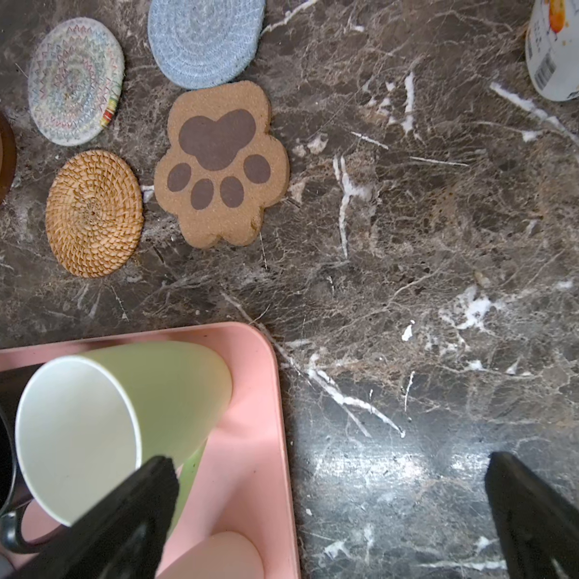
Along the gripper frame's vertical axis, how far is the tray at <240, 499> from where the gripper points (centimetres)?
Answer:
In the tool frame, the vertical correction needed to align with the tray at <240, 499> is 16.8 centimetres down.
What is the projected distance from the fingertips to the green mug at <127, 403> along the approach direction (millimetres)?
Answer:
Around 56 millimetres to go.
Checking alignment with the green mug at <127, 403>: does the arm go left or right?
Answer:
Left!
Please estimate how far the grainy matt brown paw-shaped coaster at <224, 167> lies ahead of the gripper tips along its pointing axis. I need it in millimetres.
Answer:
Roughly 209 millimetres.
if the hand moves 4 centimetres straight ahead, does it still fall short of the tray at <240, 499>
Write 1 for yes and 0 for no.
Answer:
1
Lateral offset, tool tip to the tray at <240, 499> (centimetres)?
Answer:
Maybe 7.0 centimetres to the left.
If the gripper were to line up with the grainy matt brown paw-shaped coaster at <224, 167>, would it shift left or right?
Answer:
Hmm, left.
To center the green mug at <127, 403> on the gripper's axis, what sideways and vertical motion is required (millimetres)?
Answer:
To center the green mug at <127, 403> on the tool axis, the gripper moves 97 millimetres to the left and 30 millimetres down.
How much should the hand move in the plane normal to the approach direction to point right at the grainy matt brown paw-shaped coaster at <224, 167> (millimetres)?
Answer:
It's 82 millimetres to the left and 51 millimetres up in the gripper's frame.
